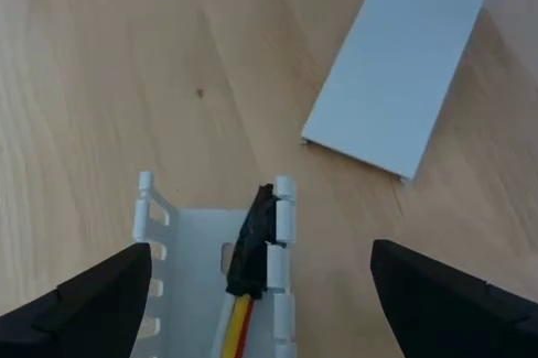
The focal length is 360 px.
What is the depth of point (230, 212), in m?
0.160
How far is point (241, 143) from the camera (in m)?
0.170
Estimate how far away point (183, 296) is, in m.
0.153
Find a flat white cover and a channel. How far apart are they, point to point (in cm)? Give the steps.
Flat white cover: at (390, 77), depth ≈ 16.4 cm
Channel: at (202, 270), depth ≈ 15.5 cm
Difference in the image plane ≈ 12.3 cm
Depth difference = 16.4 − 15.5 = 0.9 cm
Total distance = √(difference in the image plane² + depth difference²) = √(12.3² + 0.9²) = 12.3 cm
